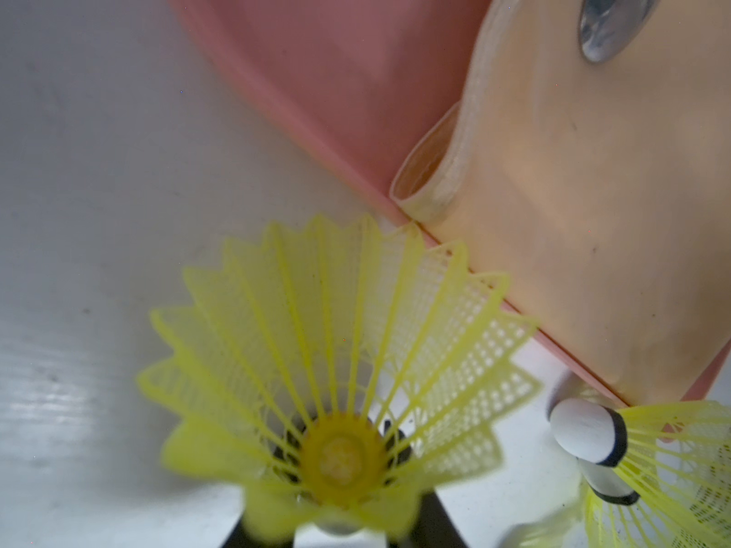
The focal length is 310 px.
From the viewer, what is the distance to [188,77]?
59 millimetres

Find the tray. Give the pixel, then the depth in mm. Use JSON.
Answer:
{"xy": [336, 95], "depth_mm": 70}

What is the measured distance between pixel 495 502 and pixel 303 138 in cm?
18.5

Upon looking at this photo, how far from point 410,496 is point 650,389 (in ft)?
0.675

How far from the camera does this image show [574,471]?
20.1cm

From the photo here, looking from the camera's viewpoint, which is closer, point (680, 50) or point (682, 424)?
point (680, 50)

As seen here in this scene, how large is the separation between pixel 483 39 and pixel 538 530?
9.73 inches

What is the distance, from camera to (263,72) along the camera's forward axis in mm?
62

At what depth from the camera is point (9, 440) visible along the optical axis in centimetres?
5.9

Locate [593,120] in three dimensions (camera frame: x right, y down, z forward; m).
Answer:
(0.076, -0.049, 0.108)

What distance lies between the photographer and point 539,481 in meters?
0.182

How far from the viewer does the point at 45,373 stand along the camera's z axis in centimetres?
6.0

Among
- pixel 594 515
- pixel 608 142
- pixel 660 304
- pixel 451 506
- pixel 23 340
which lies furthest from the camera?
pixel 594 515

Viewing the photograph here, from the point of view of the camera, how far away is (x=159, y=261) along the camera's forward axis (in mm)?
65

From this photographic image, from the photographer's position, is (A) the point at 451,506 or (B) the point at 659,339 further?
(B) the point at 659,339

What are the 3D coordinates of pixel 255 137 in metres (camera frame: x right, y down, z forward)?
(-0.025, -0.029, 0.067)

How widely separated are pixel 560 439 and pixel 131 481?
18.1 centimetres

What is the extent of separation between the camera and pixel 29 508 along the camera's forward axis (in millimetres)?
64
